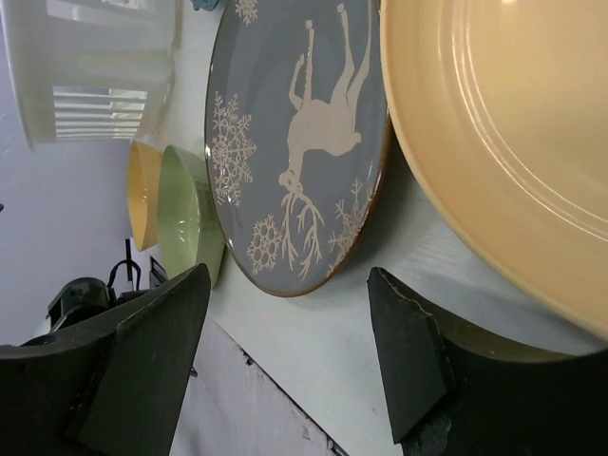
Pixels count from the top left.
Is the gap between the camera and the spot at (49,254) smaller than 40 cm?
no
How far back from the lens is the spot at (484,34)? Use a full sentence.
From the look of it, the spot at (484,34) is 12.6 cm from the camera.
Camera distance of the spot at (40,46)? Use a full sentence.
The spot at (40,46) has a depth from the camera of 35.5 cm.
